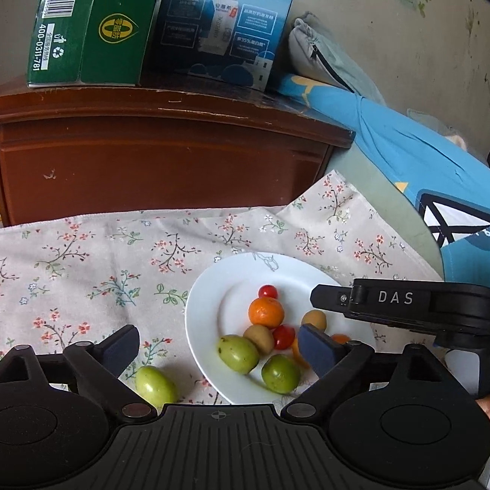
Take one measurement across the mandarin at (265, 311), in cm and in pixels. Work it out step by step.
True span ≈ 3.4 cm
Endpoints: (248, 308), (284, 316)
Span in pixels = √((284 - 248)² + (316 - 308)²) = 37 px
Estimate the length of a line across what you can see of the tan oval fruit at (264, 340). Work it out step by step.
True span ≈ 2.8 cm
Endpoints: (250, 326), (273, 350)
Span in pixels = √((273 - 250)² + (350 - 326)²) = 33 px
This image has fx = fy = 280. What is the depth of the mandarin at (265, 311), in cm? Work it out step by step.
Depth = focal length · true span / span in pixels = 280 · 3.4 / 37 = 25.7 cm
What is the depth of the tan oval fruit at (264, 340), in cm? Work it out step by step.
Depth = focal length · true span / span in pixels = 280 · 2.8 / 33 = 23.8 cm
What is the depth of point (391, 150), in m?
0.302
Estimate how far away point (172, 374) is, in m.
0.212
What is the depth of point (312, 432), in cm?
5.2
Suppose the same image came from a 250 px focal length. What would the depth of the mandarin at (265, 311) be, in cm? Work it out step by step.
Depth = focal length · true span / span in pixels = 250 · 3.4 / 37 = 23.0 cm
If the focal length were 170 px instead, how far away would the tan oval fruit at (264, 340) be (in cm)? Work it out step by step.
Depth = focal length · true span / span in pixels = 170 · 2.8 / 33 = 14.4 cm
